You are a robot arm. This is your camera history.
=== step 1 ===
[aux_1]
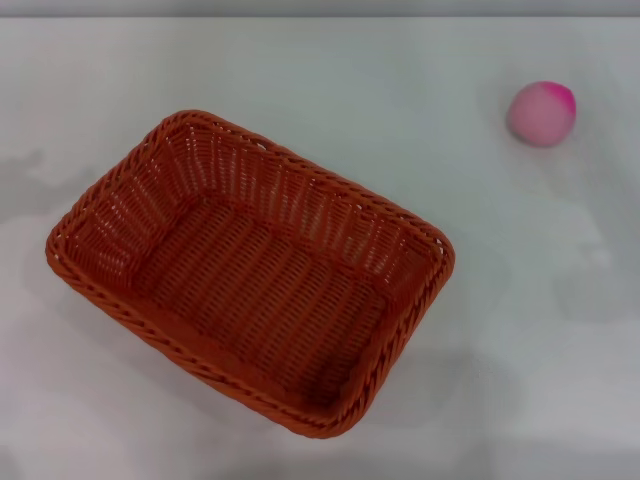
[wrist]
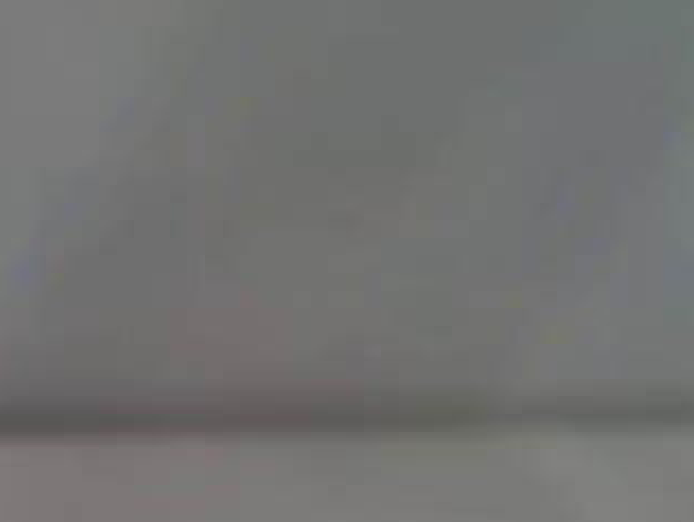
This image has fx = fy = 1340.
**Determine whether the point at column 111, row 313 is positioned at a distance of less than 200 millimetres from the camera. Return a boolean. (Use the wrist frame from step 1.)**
false

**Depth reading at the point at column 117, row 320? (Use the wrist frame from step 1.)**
540 millimetres

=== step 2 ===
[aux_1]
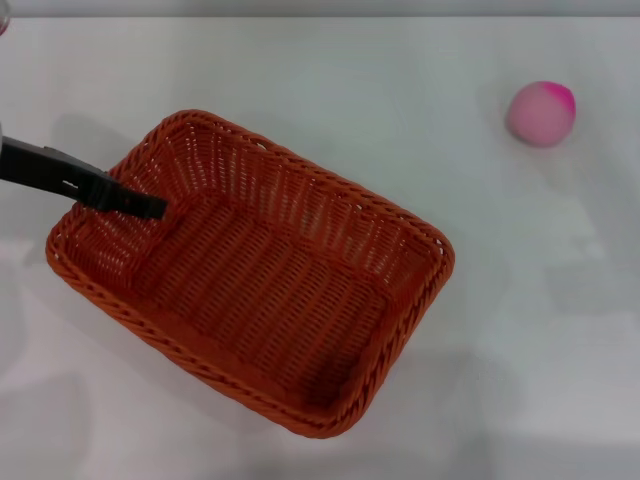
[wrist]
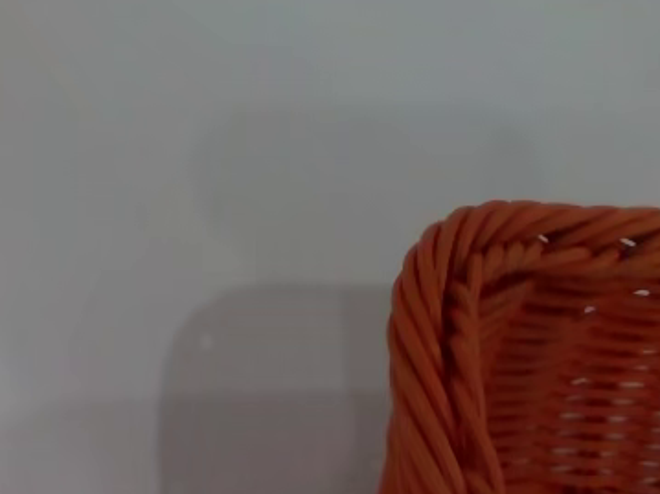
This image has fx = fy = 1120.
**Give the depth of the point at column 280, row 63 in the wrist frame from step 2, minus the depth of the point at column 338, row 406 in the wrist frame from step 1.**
-283 millimetres

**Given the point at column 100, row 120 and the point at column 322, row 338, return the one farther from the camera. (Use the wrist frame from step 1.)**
the point at column 322, row 338

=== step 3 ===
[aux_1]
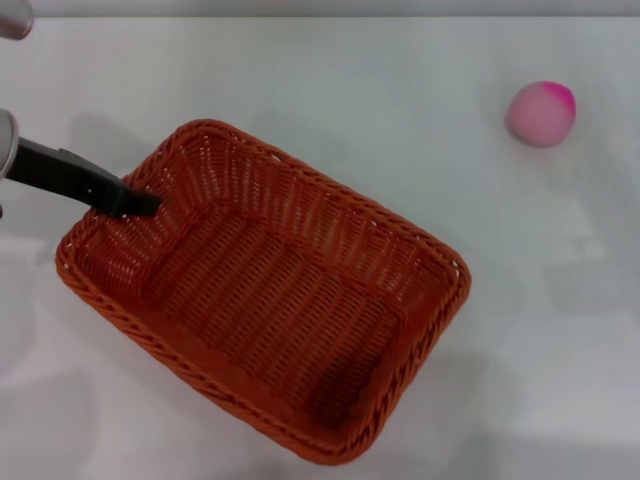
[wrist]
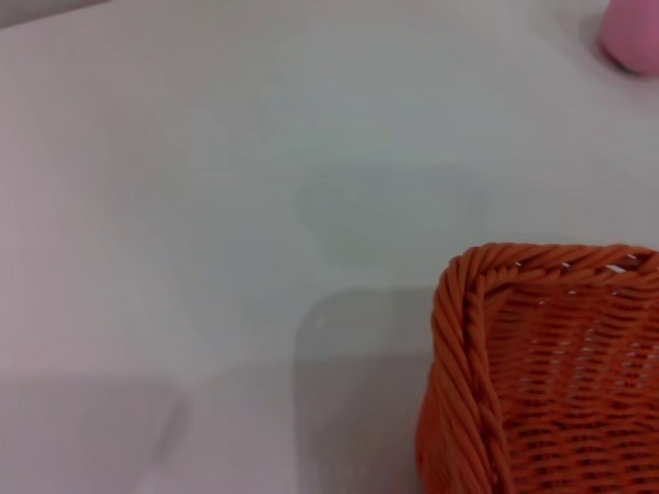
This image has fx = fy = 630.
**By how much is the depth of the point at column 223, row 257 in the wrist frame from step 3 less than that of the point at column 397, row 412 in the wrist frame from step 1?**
351 millimetres

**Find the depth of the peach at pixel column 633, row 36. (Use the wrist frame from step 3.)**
362 millimetres

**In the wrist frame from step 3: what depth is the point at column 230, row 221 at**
296 millimetres

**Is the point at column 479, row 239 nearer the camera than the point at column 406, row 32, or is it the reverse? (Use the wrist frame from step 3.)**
the point at column 479, row 239

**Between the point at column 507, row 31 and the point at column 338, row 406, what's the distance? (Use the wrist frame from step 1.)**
192 millimetres

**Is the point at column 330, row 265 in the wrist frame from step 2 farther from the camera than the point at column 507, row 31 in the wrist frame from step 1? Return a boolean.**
false

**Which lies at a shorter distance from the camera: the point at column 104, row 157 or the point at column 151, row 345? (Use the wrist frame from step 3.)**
the point at column 151, row 345

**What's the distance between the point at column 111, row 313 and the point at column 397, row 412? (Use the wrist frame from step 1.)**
164 millimetres

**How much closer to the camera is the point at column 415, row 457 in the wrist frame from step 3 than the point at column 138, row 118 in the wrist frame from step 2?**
61 millimetres

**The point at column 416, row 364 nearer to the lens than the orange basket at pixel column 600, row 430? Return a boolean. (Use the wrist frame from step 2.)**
true

